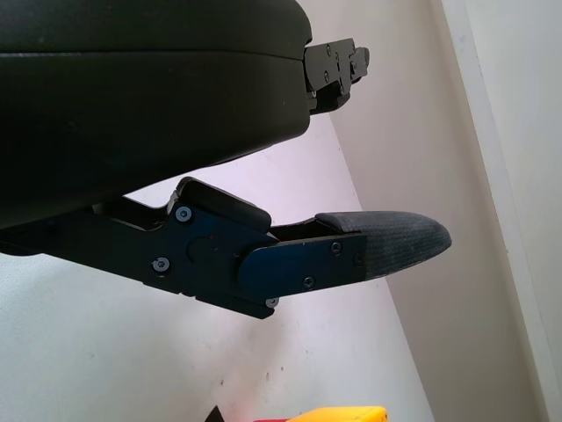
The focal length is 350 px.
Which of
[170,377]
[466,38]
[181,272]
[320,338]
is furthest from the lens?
[466,38]

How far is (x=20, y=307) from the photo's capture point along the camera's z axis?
0.132 metres

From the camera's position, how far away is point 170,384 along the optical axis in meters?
0.182

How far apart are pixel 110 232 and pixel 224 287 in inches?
1.19

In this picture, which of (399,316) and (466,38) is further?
(399,316)

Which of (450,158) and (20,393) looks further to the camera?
(450,158)

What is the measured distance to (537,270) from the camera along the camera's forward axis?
21.99 inches

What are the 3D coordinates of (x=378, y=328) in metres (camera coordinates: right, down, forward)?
(0.149, 0.182, 0.520)

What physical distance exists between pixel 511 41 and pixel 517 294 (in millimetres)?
387

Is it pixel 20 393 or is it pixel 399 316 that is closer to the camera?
pixel 20 393

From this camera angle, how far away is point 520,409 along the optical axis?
0.651 meters

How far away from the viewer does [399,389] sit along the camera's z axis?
0.538 meters

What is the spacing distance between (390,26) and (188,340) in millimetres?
507

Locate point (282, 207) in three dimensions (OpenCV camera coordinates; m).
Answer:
(0.002, 0.000, 0.351)

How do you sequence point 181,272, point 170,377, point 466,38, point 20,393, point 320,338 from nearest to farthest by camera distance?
point 181,272
point 20,393
point 170,377
point 320,338
point 466,38

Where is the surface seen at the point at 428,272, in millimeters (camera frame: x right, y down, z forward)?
(264, 116, 613)

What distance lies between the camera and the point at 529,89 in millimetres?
483

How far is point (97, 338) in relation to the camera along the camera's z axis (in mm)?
155

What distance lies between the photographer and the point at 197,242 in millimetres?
83

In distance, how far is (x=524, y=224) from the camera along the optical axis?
541 millimetres

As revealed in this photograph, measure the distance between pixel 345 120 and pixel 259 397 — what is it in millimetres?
444

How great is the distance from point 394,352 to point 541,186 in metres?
0.344
